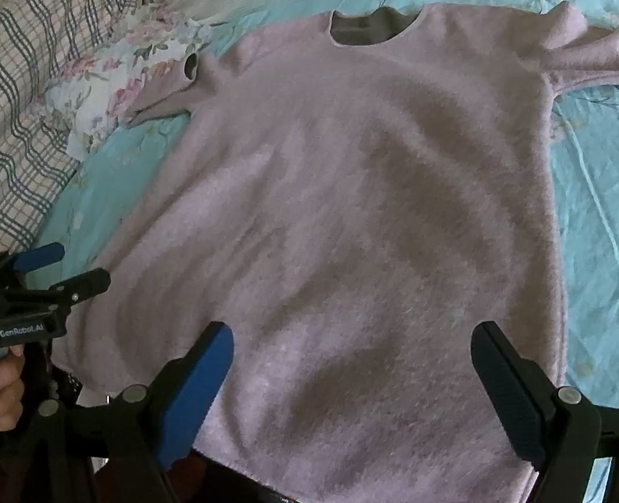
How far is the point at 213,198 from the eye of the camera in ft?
0.872

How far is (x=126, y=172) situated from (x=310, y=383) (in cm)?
37.1

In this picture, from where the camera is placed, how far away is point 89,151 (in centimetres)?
52.0

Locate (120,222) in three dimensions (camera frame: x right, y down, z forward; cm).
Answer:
(-20.7, -2.9, 32.6)

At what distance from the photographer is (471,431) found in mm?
123

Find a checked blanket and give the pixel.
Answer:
(7,90)

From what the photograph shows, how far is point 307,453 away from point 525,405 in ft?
0.386

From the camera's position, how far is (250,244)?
0.759 feet

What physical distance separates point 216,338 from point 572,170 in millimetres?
239

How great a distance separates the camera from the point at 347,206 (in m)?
0.216

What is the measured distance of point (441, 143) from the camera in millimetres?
205

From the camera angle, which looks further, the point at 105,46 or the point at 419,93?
the point at 105,46

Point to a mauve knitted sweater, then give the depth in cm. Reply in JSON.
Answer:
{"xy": [370, 213], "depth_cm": 20.6}

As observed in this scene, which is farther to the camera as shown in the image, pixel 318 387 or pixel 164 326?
pixel 164 326

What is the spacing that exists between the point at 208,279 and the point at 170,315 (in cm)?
4.2

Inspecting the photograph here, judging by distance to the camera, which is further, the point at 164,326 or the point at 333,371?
the point at 164,326

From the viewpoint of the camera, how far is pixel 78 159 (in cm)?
52.9

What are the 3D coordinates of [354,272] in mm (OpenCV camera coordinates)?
(25, 12, 187)

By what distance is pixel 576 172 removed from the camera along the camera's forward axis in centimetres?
17.7
